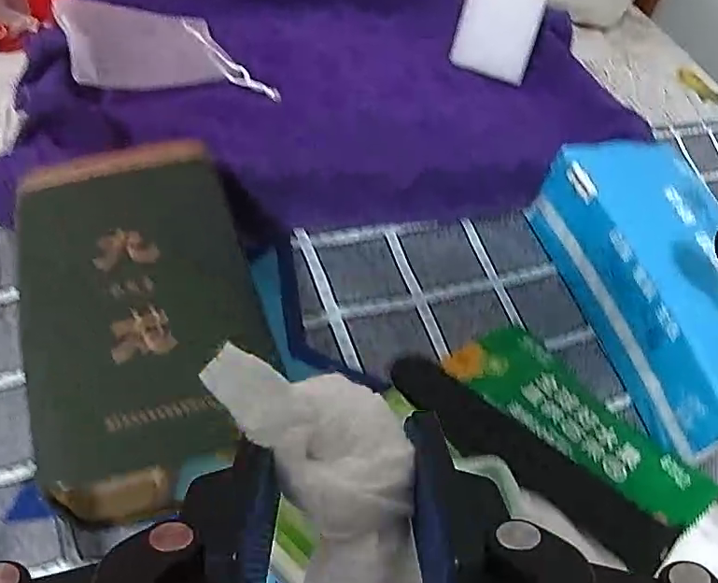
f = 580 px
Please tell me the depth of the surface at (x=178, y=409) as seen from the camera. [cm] Around 14.8 cm.
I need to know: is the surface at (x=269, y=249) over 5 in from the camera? Yes.
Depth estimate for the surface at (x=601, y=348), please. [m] Looks like 0.266 m.
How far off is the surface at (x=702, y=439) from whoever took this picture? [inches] 8.1 in.
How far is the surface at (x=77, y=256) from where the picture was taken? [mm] Its depth is about 168 mm.
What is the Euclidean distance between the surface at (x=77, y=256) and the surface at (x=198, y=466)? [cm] Best guess: 7.9 cm.
